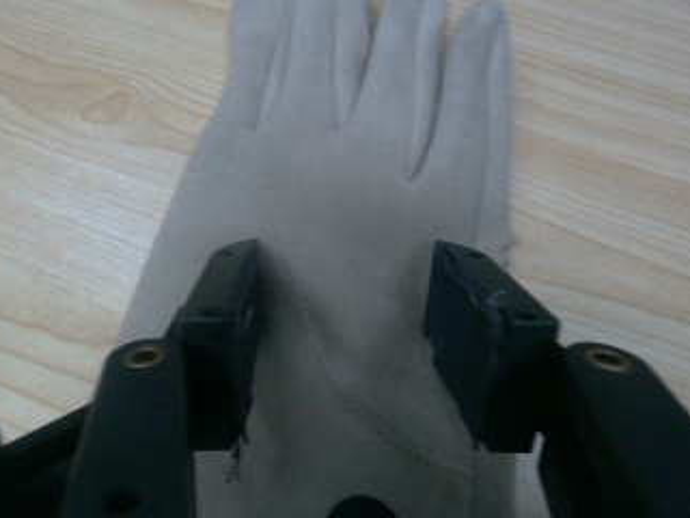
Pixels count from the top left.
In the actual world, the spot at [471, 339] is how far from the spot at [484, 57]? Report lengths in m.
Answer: about 0.096 meters
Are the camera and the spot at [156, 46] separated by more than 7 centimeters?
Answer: yes
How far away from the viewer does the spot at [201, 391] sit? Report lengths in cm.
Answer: about 6.8 centimeters
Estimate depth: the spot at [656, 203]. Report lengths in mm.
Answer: about 143 millimeters
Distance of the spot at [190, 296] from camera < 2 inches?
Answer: no
